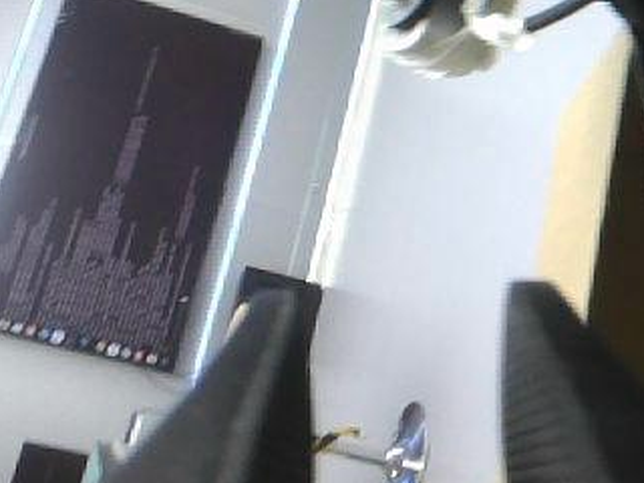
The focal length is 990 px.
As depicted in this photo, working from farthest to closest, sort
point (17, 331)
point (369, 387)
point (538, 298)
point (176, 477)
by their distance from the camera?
point (17, 331)
point (369, 387)
point (538, 298)
point (176, 477)

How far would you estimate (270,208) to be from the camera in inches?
194.91

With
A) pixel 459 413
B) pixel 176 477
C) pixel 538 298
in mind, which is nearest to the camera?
pixel 176 477

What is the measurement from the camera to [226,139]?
4966mm

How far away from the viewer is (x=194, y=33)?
4.99m

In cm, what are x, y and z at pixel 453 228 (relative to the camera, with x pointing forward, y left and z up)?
(316.9, -41.9, 4.0)

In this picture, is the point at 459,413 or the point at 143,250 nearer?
the point at 459,413

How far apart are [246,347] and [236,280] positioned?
190.73 inches

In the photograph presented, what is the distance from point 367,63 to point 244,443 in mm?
4988

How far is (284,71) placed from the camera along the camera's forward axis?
16.309ft

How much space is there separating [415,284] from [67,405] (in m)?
2.14

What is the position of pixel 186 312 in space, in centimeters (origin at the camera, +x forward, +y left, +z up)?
(491.9, 64.4, -33.1)

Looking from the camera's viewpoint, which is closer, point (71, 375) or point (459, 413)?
point (459, 413)

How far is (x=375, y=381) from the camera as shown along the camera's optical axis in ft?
11.77

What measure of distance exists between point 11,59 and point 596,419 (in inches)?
202.75

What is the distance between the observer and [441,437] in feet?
9.40

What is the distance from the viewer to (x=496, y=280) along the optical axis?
2.73m

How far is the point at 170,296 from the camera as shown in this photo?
16.133ft

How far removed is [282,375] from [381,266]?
12.550 feet

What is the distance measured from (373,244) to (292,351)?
400.3 cm

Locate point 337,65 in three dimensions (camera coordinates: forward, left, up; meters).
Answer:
(4.984, -0.073, 0.889)

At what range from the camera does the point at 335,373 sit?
4.13m

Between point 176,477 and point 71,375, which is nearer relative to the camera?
point 176,477
